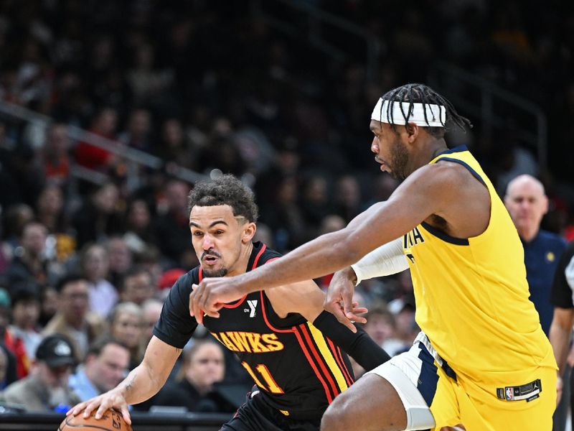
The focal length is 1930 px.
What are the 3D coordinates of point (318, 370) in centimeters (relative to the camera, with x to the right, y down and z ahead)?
(16, 76, 953)

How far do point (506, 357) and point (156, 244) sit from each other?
13950 millimetres

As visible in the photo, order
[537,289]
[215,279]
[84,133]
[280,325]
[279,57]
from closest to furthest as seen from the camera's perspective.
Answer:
[215,279] → [280,325] → [537,289] → [84,133] → [279,57]

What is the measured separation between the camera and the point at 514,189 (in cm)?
1312

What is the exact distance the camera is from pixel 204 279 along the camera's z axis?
761 cm

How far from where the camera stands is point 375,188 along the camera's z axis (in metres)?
25.9

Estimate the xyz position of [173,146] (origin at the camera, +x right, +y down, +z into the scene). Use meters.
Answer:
(-1.38, -0.83, 23.56)

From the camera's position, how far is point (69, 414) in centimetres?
922

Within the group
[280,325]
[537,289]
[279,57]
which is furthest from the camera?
[279,57]

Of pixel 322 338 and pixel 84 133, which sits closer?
pixel 322 338

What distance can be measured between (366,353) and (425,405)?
3.56 ft

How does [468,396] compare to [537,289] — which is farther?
[537,289]

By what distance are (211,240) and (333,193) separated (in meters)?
16.4

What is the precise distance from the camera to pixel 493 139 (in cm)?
2905

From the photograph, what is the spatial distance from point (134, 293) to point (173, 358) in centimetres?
827

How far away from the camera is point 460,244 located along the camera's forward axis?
25.8 feet

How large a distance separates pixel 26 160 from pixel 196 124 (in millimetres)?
4278

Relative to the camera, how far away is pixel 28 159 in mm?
20922

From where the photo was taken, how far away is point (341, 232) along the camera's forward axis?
7.50 metres

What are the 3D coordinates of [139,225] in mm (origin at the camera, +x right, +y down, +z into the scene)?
(-1616, 106, 21187)

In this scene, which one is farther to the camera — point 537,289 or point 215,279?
point 537,289

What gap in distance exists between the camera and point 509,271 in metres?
8.05

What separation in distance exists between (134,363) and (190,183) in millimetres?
7444
